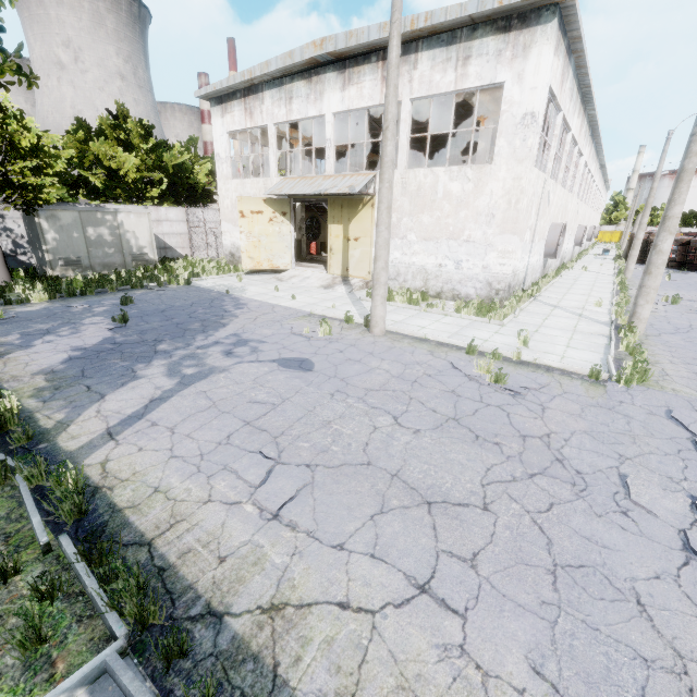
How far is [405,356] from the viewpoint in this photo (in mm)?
8977

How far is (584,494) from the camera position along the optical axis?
14.9ft

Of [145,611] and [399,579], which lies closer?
[145,611]

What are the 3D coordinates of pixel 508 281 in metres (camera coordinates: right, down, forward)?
(6.49, -2.72, 14.17)

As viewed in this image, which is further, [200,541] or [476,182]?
[476,182]

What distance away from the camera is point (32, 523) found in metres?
3.71

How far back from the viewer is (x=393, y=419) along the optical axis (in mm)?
6105

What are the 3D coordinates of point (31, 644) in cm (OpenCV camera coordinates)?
(-251, 234, 276)

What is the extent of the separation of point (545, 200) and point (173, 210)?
23.8 meters

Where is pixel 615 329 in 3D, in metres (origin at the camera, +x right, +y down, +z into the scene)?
(9.19, -0.65, 11.98)

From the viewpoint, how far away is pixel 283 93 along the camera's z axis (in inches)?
704

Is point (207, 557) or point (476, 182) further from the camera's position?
point (476, 182)

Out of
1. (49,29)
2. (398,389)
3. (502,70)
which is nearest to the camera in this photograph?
(398,389)

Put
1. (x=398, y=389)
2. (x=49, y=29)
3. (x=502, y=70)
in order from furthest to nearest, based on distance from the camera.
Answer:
(x=49, y=29) > (x=502, y=70) > (x=398, y=389)

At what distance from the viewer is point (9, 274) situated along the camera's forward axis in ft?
51.3

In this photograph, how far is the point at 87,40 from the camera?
66.5 meters

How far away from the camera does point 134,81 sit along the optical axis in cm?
7312

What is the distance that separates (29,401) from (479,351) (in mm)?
9942

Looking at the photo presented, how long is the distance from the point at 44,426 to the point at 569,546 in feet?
24.9

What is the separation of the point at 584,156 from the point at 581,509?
1171 inches

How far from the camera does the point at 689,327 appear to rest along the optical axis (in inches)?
493

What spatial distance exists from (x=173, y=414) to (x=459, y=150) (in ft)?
126

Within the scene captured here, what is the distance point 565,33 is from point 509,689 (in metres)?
18.4
